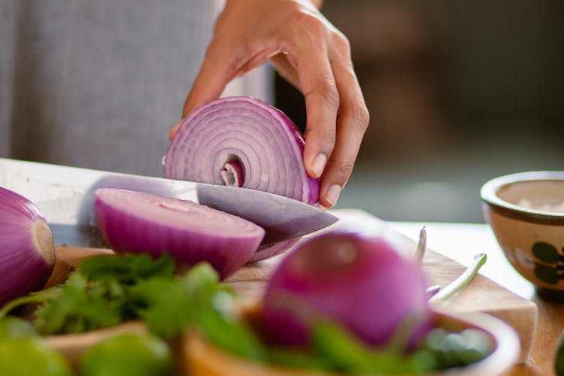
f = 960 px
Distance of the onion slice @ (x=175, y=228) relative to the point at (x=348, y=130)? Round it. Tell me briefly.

It comes to 17 cm.

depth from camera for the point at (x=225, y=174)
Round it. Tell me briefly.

60 cm, roughly.

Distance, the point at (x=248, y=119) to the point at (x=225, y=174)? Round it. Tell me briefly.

Approximately 4 cm.

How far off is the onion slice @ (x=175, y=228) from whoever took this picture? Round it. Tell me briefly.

It's about 50 cm away.

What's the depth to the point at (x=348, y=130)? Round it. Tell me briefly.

Close to 63 cm.

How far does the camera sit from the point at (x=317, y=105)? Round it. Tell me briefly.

I'd say 61 cm.

